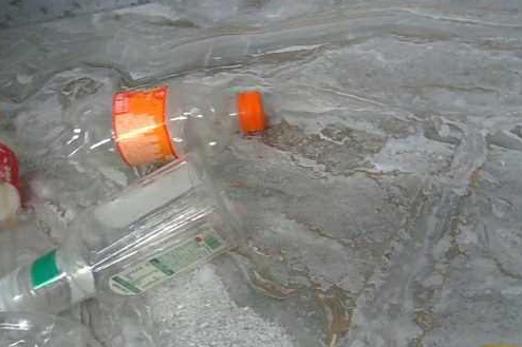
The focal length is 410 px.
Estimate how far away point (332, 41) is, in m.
0.365
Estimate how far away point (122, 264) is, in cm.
24.8
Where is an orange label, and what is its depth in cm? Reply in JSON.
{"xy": [141, 129], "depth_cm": 30.5}
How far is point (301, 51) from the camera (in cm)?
36.9
